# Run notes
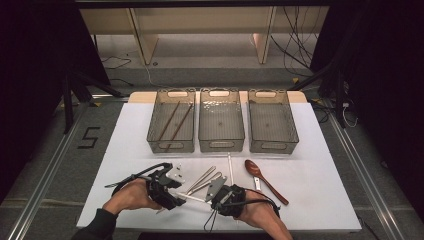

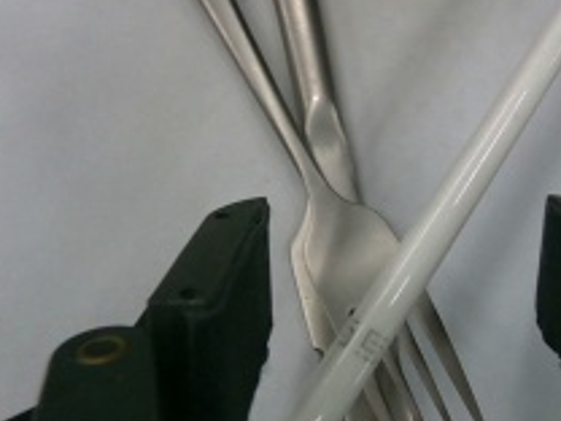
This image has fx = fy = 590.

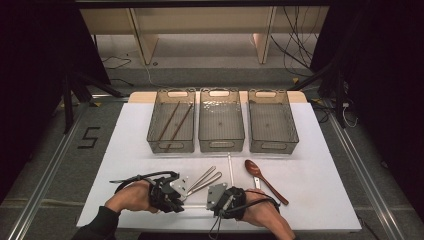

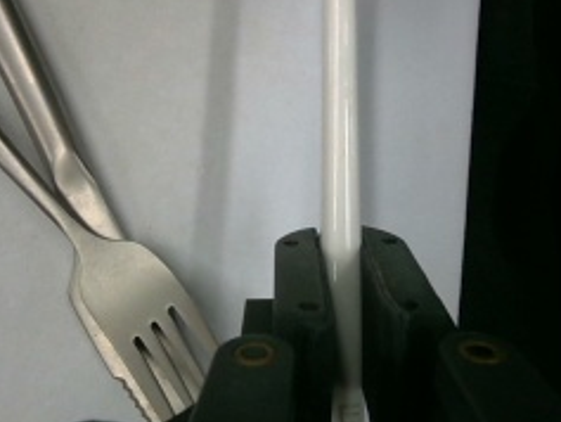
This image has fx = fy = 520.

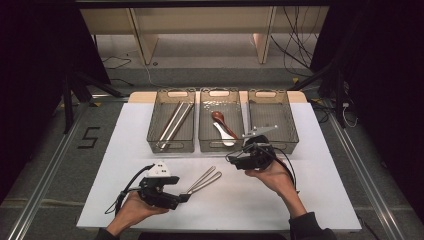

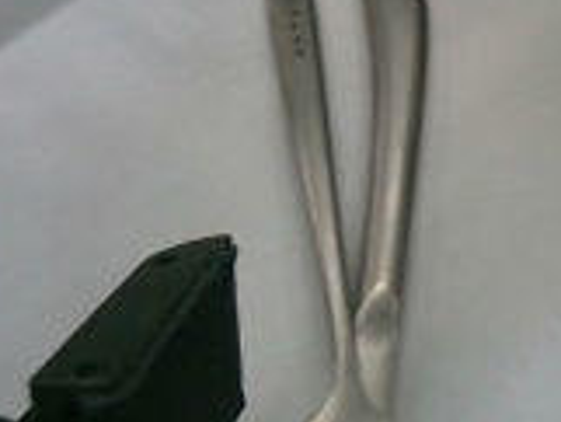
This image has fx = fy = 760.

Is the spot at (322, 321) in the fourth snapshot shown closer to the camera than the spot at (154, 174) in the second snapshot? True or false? true
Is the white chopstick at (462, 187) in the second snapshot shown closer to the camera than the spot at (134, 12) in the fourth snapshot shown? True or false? true
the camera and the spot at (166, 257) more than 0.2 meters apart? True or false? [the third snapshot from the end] false
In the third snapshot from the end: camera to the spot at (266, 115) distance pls 0.148 meters
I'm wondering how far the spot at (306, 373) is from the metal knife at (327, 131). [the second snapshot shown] 0.061 meters
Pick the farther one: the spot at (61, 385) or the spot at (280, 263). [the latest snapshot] the spot at (280, 263)
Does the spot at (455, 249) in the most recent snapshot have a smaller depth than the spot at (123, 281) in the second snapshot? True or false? false
